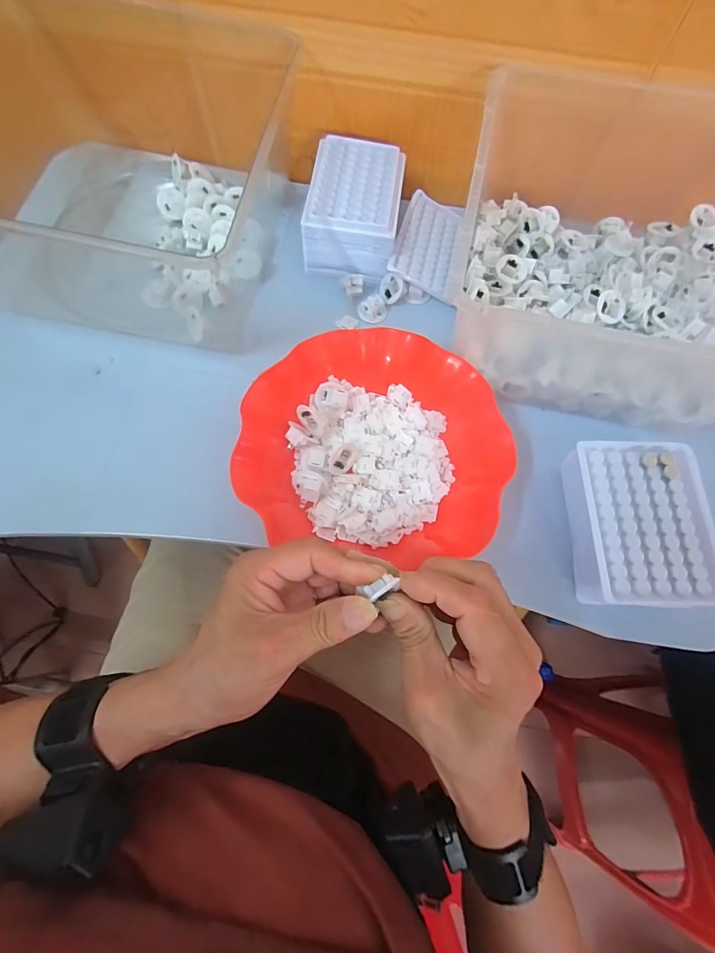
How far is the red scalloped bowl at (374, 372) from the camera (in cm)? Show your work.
Edges: (231, 453), (516, 451)
True size ~ 25.3 cm
Size in pixels = sqrt((516 - 231)**2 + (453 - 451)**2) = 285 px
Focal length ~ 400 px
Distance from the camera = focal length * true size / size in pixels = 400 * 25.3 / 285 = 35.5 cm
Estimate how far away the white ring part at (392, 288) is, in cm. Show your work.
Edges: (389, 271), (389, 305)
True size ~ 3.9 cm
Size in pixels = 305 - 271 = 34 px
Distance from the camera = focal length * true size / size in pixels = 400 * 3.9 / 34 = 45.9 cm
